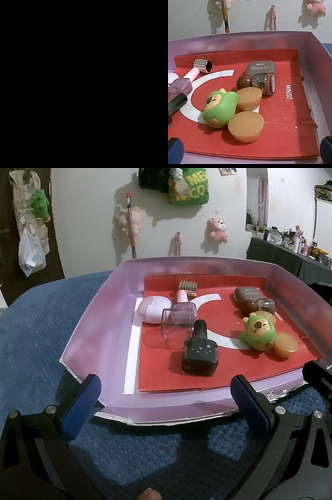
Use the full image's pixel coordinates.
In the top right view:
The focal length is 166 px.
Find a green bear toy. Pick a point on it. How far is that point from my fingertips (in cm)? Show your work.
Where the fingertips would meet: pixel (252, 136), depth ≈ 12.9 cm
Green bear toy: pixel (221, 108), depth ≈ 17.3 cm
Forward = object depth - fingertip depth = 17.3 - 12.9 = 4.4 cm
Right of the fingertips ≈ -3.3 cm
Down from the fingertips ≈ -1.8 cm
Straight-line distance = √(forward² + right² + down²) = √(4.4² + (-3.3)² + (-1.8)²) = 5.8 cm
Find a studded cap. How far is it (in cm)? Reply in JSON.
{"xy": [203, 64], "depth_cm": 29.2}
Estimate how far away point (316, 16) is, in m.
1.262
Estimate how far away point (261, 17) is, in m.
1.295
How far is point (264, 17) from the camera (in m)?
1.294
